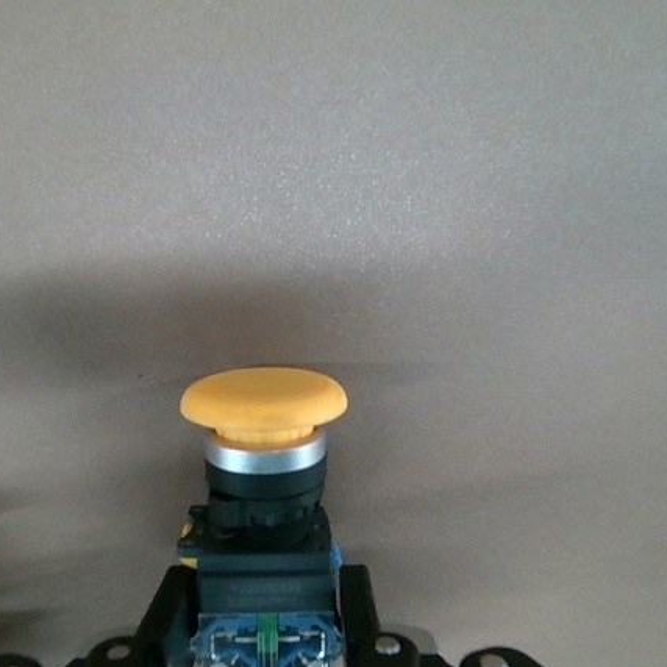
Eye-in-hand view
What is the real-world size of the yellow cap at pixel (266, 406) at its longest, in cm? Tell me briefly. About 4.1 cm.
